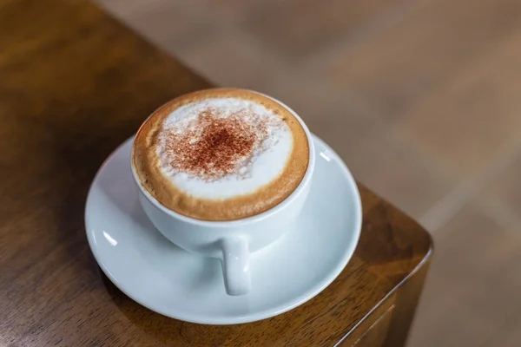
Q1. Does the white ceramic cup located at column 231, row 232 measure wider than 200 millimetres across?
A1. no

Q2. How wide is the cappuccino in cup located at column 220, row 154 from the gripper's point of view (mm)? No need to be exact.
A2. 94

Q3. How wide must the gripper open to fit around the saucer rim located at column 269, row 310 (mm)? No need to be exact.
A3. 137

Q4. Ignore everything else; how wide is the milk foam located at column 247, row 167 (mm)? No need to be exact.
A4. 71

Q5. How wide is the cup rim located at column 243, row 219 from the gripper's point of view (mm)? No need to be exact.
A5. 89

